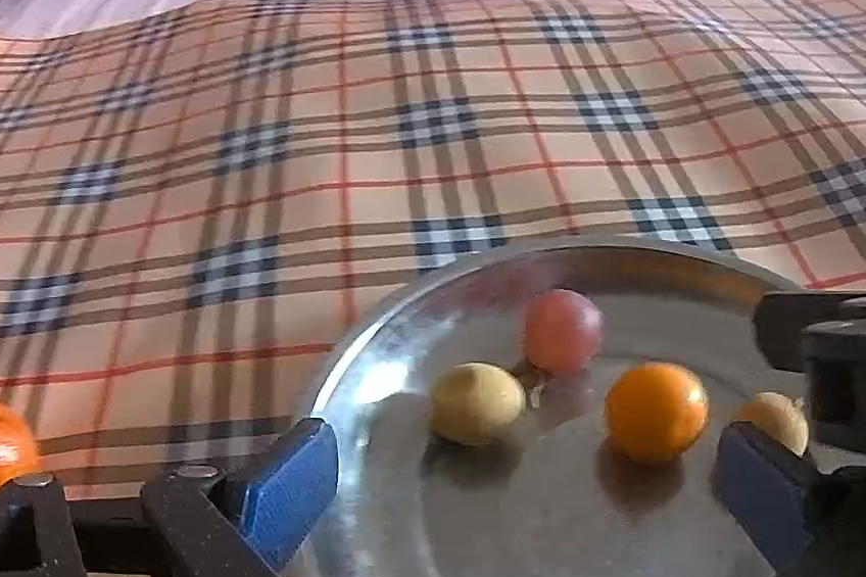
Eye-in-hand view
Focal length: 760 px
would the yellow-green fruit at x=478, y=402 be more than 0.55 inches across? Yes
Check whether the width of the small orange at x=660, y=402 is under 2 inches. Yes
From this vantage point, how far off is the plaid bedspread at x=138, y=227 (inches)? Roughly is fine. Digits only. 13
